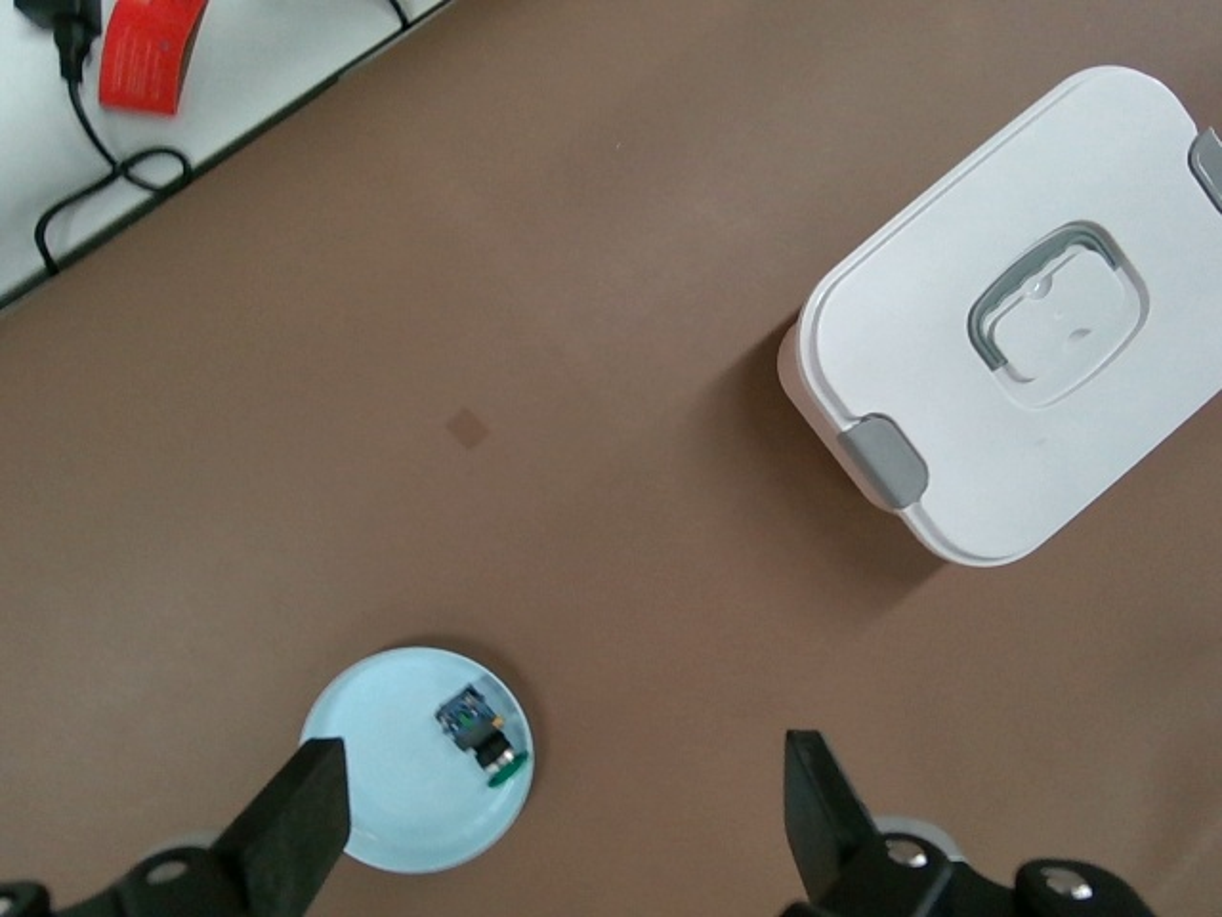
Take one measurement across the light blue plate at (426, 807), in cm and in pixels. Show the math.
Actual size ≈ 18.4 cm
Edge pixels: (384, 653), (466, 861)
Size in pixels = √((466 - 384)² + (861 - 653)²) = 224 px
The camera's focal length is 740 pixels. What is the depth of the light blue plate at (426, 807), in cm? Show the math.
Distance from the camera = focal length · actual size / size in pixels = 740 · 18.4 / 224 = 60.8 cm
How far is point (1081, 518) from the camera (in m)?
0.664
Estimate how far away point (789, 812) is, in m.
0.144
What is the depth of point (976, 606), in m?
0.657
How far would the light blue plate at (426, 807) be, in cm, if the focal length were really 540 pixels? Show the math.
Distance from the camera = focal length · actual size / size in pixels = 540 · 18.4 / 224 = 44.4 cm
